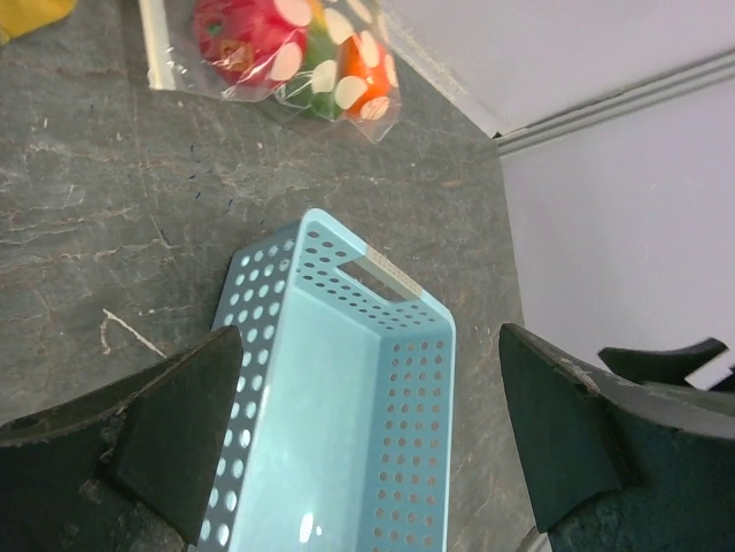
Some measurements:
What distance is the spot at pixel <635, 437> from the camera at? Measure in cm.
7.0 cm

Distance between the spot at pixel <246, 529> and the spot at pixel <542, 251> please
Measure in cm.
75.2 cm

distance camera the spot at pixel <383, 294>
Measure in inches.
16.0 in

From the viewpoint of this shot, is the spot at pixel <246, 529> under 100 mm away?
no

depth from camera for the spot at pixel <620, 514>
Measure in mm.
75 mm

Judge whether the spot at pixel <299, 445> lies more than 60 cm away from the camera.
no

